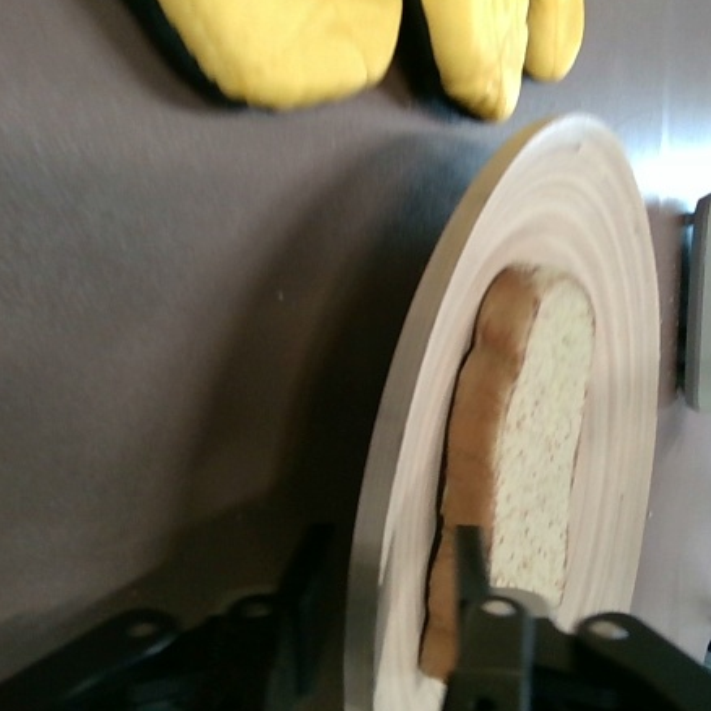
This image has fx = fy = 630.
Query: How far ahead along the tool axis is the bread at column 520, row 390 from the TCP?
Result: About 53 millimetres
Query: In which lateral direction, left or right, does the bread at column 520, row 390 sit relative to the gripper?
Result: Right
